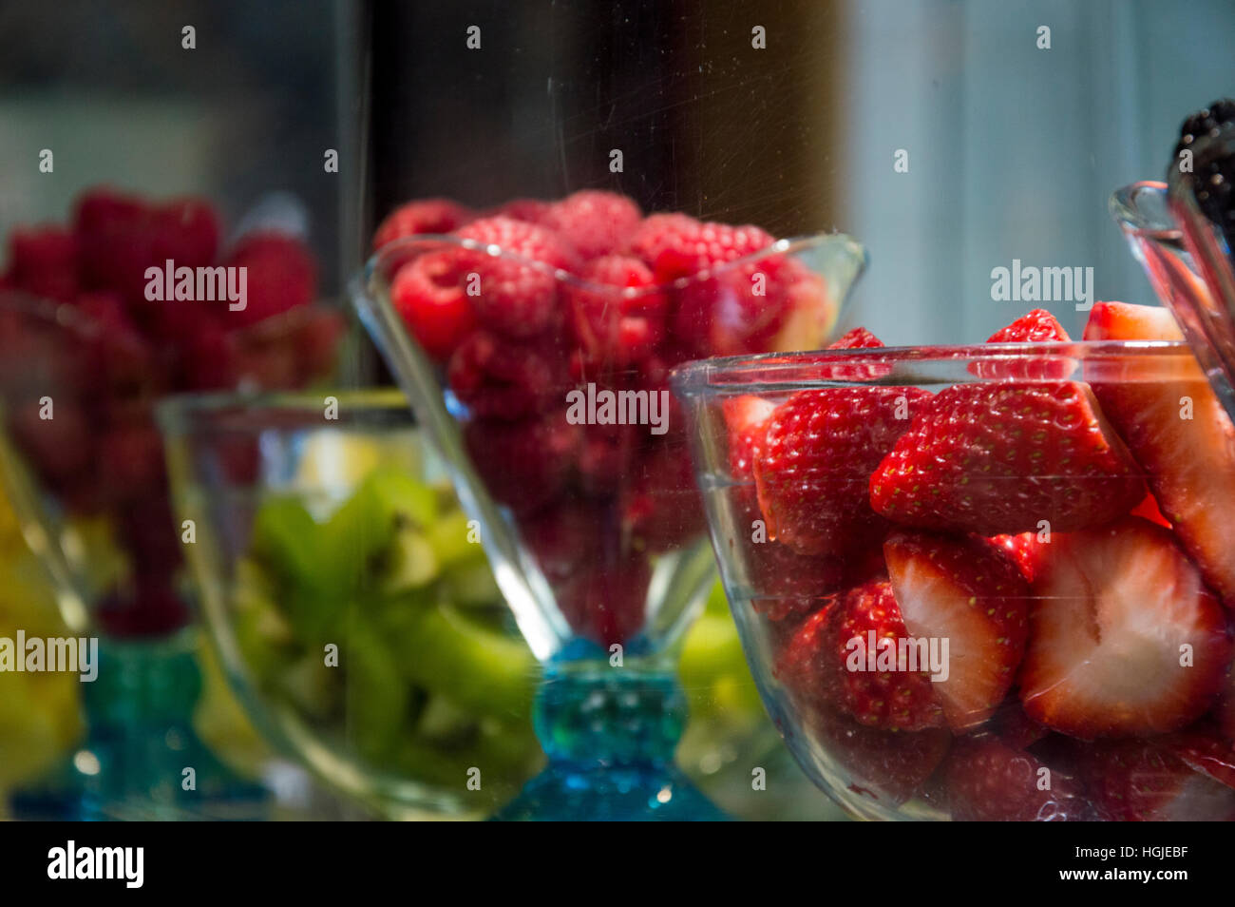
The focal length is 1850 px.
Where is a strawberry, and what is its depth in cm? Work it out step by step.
Pixel: (1007, 461)
Endpoints: (871, 476), (1128, 456)
Apparent span = √((1128 - 871)² + (476 - 456)²) = 258 px
Real span ≈ 4.1 cm
Distance from the camera = focal length · real span / apparent span = 1850 · 4.1 / 258 = 29.4 cm
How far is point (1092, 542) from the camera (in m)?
0.296
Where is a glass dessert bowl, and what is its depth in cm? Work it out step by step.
Pixel: (591, 445)
Endpoints: (571, 198), (610, 816)
Apparent span = √((610 - 571)² + (816 - 198)²) = 619 px
Real span ≈ 11.7 cm
Distance from the camera = focal length · real span / apparent span = 1850 · 11.7 / 619 = 35.0 cm
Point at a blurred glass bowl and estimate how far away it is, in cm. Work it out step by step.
Pixel: (352, 598)
Endpoints: (230, 398), (485, 813)
Apparent span = √((485 - 230)² + (813 - 398)²) = 487 px
Real span ≈ 10.0 cm
Distance from the camera = focal length · real span / apparent span = 1850 · 10.0 / 487 = 38.0 cm
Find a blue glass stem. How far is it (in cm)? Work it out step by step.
Pixel: (141, 746)
Endpoints: (77, 819), (200, 675)
Apparent span = √((200 - 77)² + (819 - 675)²) = 189 px
Real span ≈ 4.1 cm
Distance from the camera = focal length · real span / apparent span = 1850 · 4.1 / 189 = 40.1 cm
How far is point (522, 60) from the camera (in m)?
0.350
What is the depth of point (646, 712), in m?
0.348
